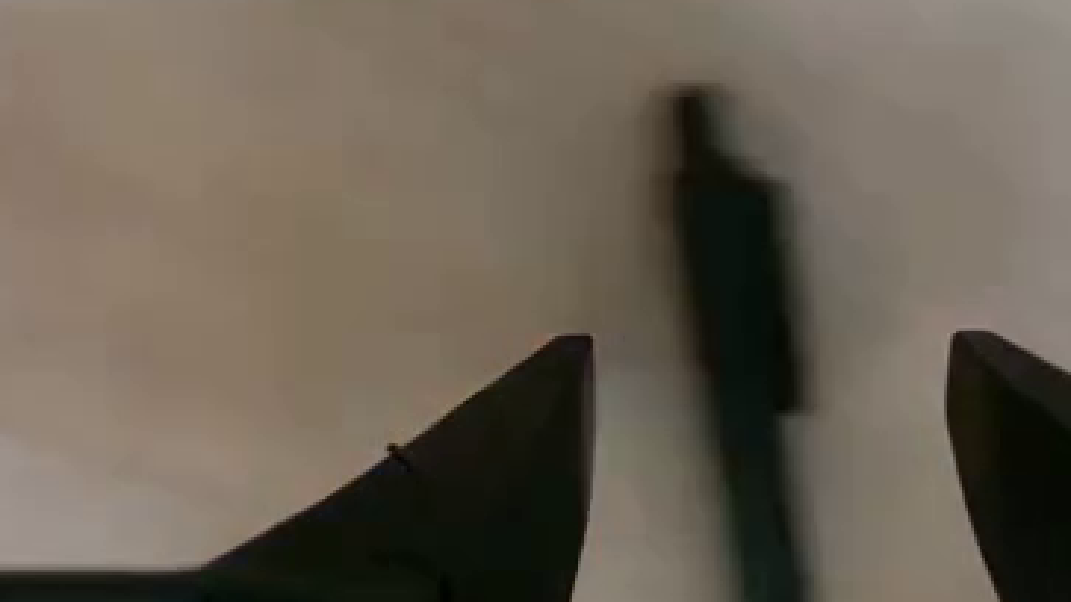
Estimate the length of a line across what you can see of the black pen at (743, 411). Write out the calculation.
Physical size ≈ 1.1 cm
Edges: (710, 416), (798, 405)
Size in pixels = √((798 − 710)² + (416 − 405)²) = 89 px
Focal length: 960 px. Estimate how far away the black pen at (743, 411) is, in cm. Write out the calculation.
Depth = focal length × physical size / size in pixels = 960 × 1.1 / 89 = 11.9 cm
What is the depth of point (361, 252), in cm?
10.3
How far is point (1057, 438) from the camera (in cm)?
7.9
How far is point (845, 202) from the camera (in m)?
0.111
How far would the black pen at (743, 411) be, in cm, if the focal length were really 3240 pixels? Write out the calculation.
Depth = focal length × physical size / size in pixels = 3240 × 1.1 / 89 = 40.0 cm
